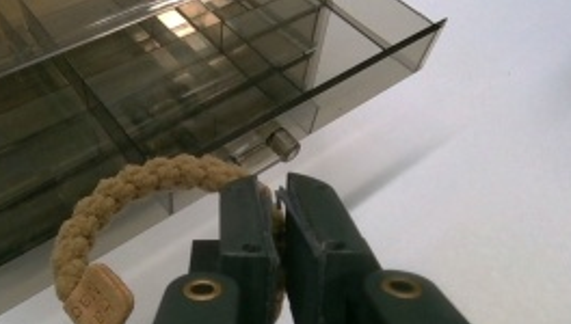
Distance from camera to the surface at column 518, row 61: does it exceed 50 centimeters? no
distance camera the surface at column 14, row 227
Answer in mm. about 209 millimeters
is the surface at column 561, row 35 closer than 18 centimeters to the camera no
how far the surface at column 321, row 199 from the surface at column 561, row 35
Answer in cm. about 39.4 centimeters
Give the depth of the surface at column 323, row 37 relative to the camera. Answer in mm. about 291 millimeters
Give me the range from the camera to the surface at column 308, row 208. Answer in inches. about 3.6 inches
